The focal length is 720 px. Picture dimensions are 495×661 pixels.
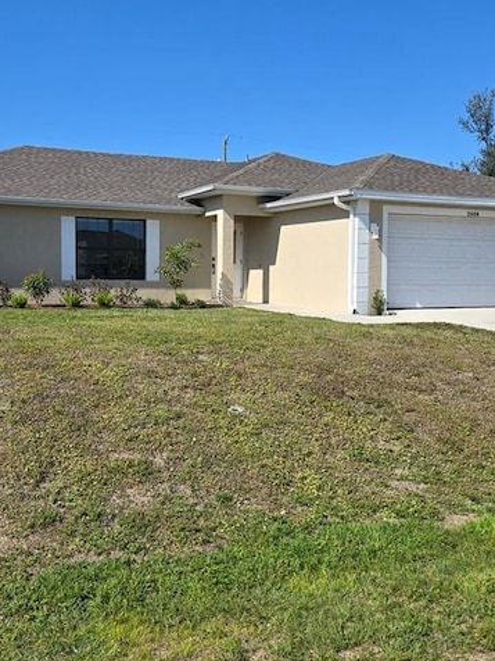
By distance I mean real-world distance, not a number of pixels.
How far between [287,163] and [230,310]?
6813mm

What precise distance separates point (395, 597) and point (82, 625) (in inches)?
66.5

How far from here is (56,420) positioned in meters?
6.06

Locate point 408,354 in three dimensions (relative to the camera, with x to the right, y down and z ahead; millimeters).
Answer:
(2161, 326, 9834)

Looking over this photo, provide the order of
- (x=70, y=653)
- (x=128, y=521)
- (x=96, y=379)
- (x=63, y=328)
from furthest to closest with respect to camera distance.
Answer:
1. (x=63, y=328)
2. (x=96, y=379)
3. (x=128, y=521)
4. (x=70, y=653)

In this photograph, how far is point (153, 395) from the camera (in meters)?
6.93

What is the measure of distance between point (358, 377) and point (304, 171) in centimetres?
1330

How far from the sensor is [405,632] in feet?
11.9

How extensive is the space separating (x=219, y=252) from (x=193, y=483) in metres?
13.8

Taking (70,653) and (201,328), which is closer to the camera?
(70,653)

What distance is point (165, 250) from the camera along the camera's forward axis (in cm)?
1905

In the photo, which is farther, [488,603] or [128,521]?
[128,521]

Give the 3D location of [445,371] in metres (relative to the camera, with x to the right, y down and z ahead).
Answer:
(2.47, 0.51, 9.13)

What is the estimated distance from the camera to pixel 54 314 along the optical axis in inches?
550

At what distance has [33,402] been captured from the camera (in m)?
6.39

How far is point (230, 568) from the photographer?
4226 millimetres

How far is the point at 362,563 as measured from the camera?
4433 millimetres

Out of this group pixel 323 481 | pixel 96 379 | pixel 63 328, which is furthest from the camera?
pixel 63 328

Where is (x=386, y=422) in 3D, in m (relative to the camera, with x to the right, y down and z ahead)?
(1.32, 0.88, 6.99)

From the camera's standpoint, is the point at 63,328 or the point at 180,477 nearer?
the point at 180,477

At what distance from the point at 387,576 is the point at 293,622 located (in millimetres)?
820

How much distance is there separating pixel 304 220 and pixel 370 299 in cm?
308

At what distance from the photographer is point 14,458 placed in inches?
209
